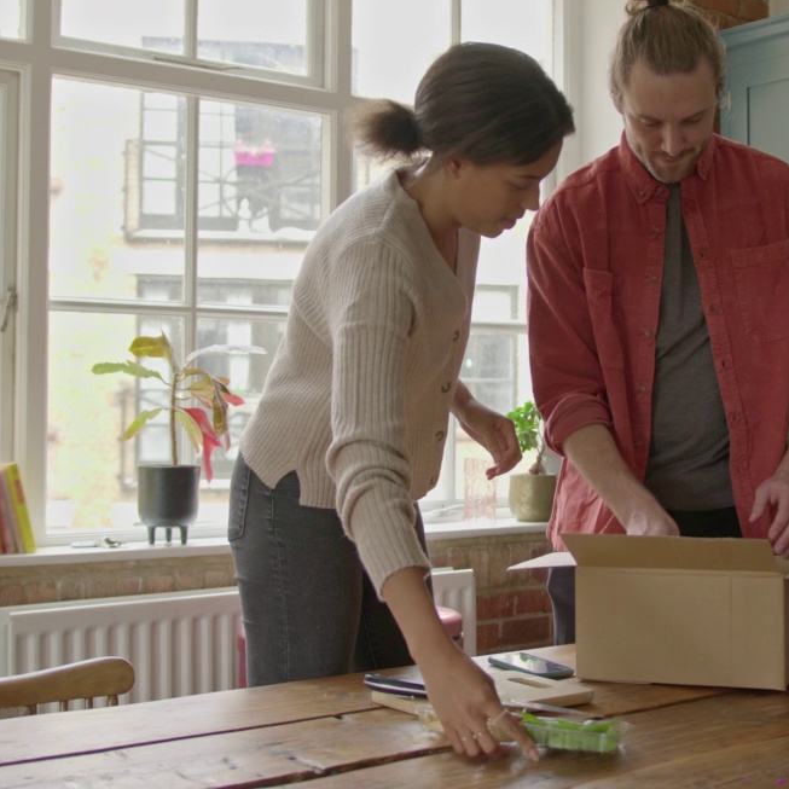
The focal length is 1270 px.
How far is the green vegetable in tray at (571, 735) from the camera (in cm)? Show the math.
Edges: (521, 723), (624, 732)
Physical span across the line of sight ≈ 10.0 cm
Span in the image = √((624 − 521)² + (732 − 723)²) = 103 px
Distance = focal length × physical span / span in the image = 1270 × 10.0 / 103 = 123.3 cm
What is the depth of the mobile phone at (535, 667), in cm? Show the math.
Edges: (487, 657), (574, 673)
Physical span across the line of sight ≈ 11.0 cm
Span in the image = √((574 − 487)² + (673 − 657)²) = 88 px
Distance = focal length × physical span / span in the image = 1270 × 11.0 / 88 = 158.8 cm
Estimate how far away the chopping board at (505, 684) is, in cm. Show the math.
Edges: (372, 691), (592, 689)
Physical span across the line of sight ≈ 25.0 cm
Span in the image = √((592 − 372)² + (691 − 689)²) = 220 px
Distance = focal length × physical span / span in the image = 1270 × 25.0 / 220 = 144.3 cm
